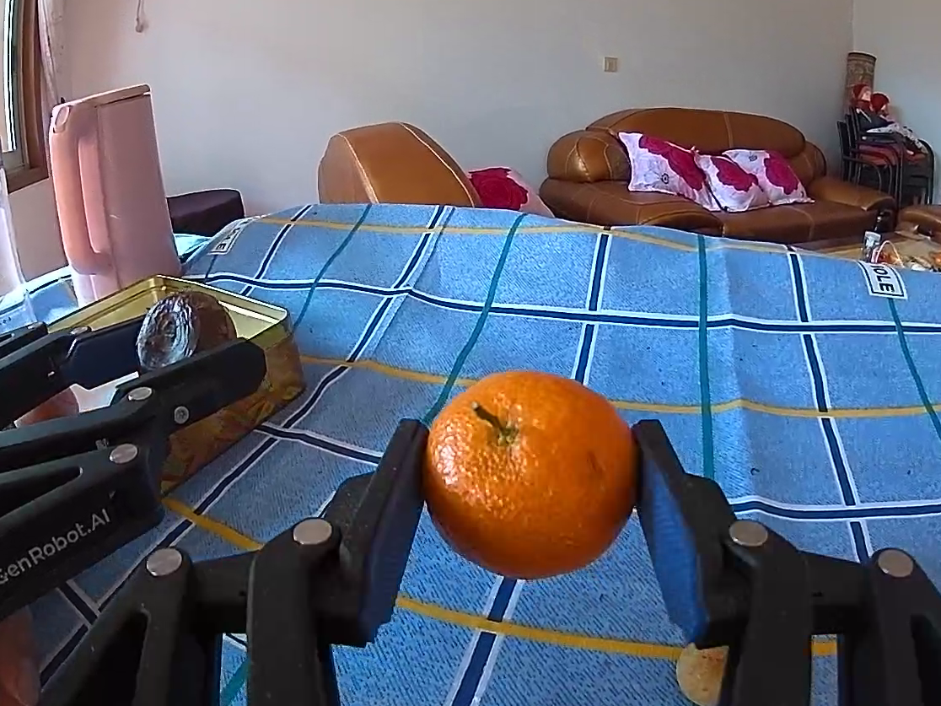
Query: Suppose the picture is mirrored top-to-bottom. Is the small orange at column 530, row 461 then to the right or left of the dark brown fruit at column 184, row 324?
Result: Right
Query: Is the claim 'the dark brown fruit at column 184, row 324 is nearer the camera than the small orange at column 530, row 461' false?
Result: Yes
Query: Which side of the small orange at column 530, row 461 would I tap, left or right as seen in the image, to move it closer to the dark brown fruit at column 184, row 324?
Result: Right
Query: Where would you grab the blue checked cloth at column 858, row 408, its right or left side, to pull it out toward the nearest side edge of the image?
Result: Right
